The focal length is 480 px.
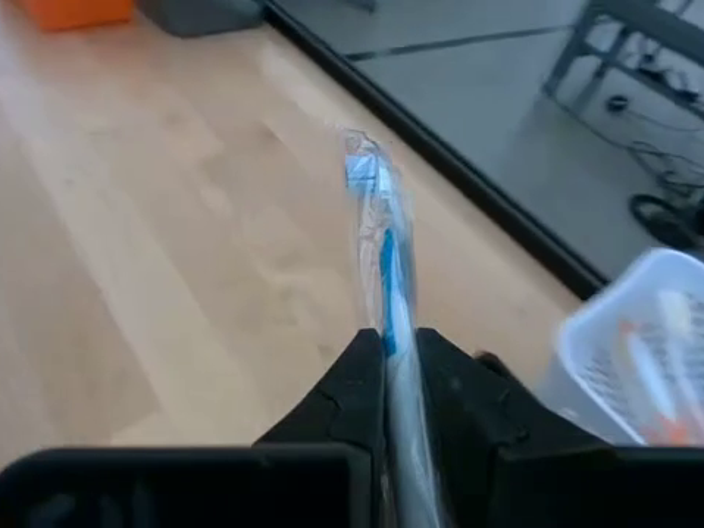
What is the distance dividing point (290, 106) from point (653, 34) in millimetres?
2511

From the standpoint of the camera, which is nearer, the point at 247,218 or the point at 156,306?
the point at 156,306

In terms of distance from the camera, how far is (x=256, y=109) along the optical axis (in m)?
0.449

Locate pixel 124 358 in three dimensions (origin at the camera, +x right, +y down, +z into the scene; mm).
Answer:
(-128, 53, 264)

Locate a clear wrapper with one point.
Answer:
(376, 221)

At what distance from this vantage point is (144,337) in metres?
0.274

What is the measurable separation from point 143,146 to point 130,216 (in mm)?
82

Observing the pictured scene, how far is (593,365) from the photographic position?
310mm

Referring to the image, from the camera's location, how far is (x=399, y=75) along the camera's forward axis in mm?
2412

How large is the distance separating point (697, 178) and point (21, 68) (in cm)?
273.7

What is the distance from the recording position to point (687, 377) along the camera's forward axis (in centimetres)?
29.1

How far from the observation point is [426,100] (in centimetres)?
230.3

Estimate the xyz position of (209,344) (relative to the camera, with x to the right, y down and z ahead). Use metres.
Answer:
(-0.085, 0.048, 0.280)

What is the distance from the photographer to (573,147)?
229.7cm

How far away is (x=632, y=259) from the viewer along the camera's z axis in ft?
5.946

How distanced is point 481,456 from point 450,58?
291.6cm

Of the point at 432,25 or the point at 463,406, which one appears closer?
the point at 463,406

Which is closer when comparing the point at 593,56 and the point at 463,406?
the point at 463,406
